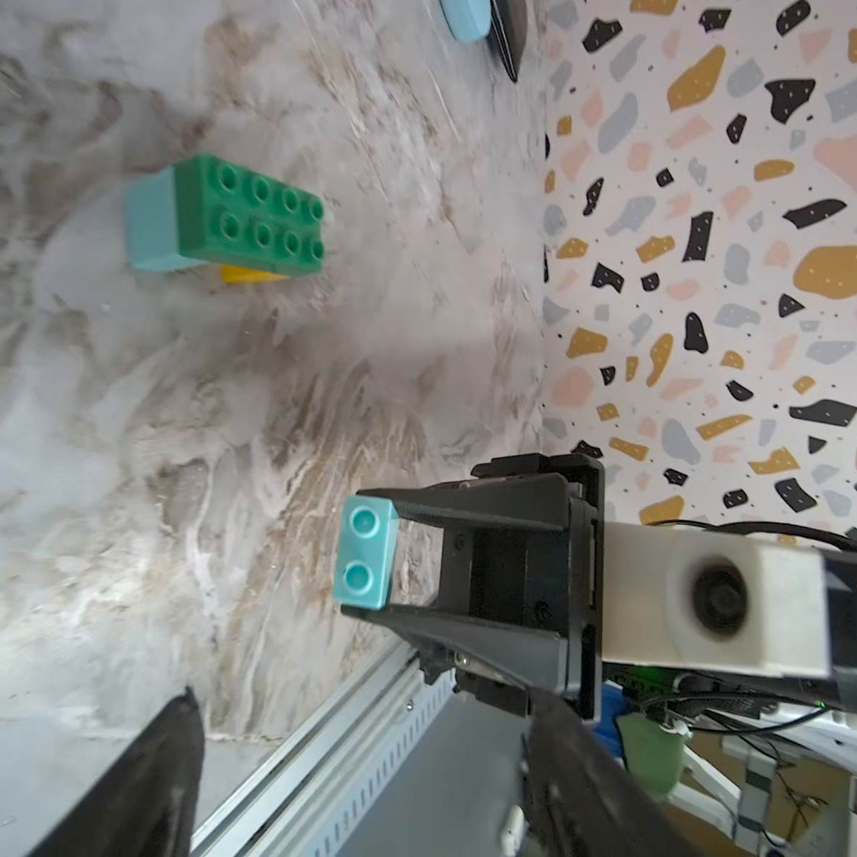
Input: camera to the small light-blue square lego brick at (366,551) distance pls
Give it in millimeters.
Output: Approx. 156 mm
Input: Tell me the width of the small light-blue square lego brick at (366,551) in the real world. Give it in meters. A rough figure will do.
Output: Approx. 0.02 m
